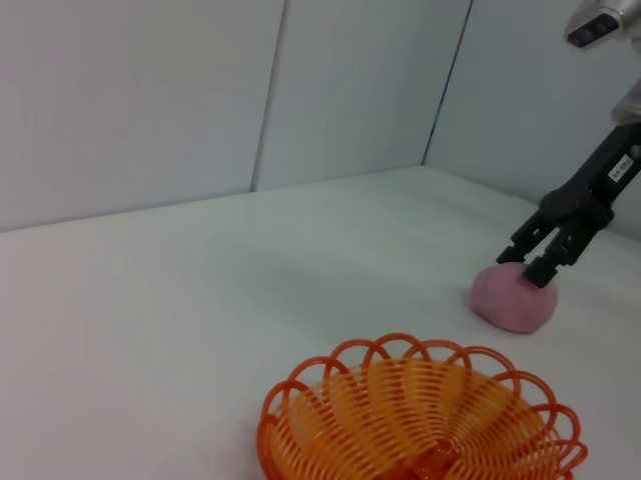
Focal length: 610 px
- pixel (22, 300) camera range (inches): 15
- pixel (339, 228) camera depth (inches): 24
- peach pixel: (513, 301)
